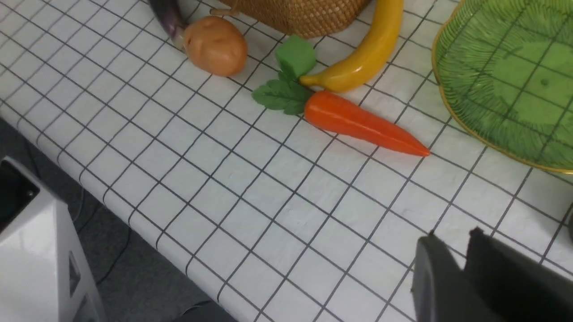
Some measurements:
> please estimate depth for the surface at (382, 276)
40.1 cm.
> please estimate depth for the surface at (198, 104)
52.3 cm.
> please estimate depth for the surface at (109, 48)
59.0 cm.
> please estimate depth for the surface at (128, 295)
126.0 cm.
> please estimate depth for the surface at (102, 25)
61.2 cm.
